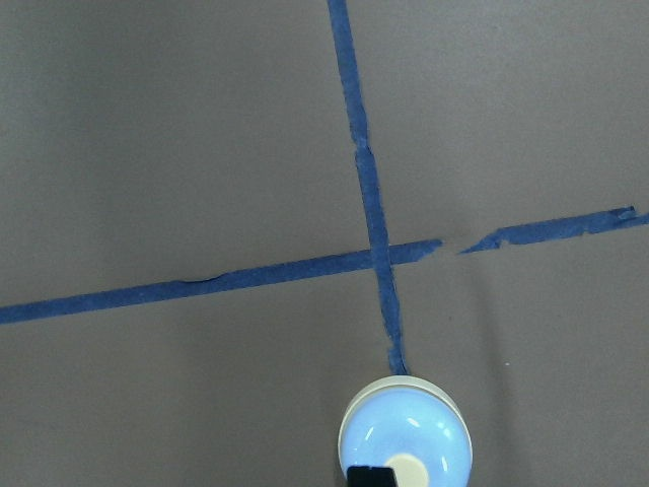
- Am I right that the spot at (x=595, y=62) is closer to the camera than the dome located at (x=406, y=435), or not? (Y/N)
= N
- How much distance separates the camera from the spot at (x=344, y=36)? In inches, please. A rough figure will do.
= 10
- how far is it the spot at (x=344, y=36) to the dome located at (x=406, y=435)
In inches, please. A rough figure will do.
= 8
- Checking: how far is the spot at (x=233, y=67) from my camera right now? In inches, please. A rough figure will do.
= 10
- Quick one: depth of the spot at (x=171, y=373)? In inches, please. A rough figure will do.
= 10
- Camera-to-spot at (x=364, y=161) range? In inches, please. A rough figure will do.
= 10
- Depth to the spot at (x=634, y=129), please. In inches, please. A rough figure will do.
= 9
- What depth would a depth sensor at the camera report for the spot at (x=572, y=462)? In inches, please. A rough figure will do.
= 9
